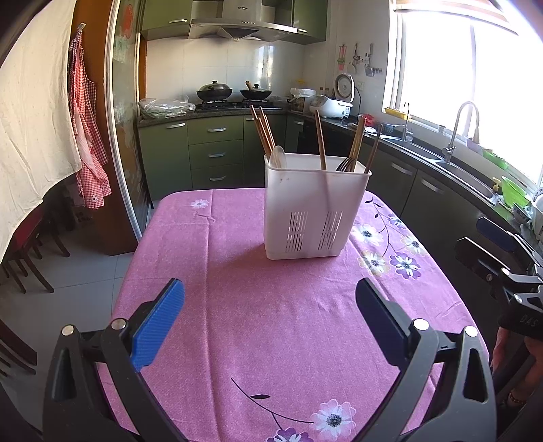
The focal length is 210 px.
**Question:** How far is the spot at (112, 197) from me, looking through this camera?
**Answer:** It's about 951 mm away.

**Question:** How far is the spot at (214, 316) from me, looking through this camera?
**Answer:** It's about 247 mm away.

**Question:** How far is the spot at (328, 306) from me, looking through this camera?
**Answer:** It's about 268 mm away.

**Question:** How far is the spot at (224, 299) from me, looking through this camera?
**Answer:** It's about 270 mm away.

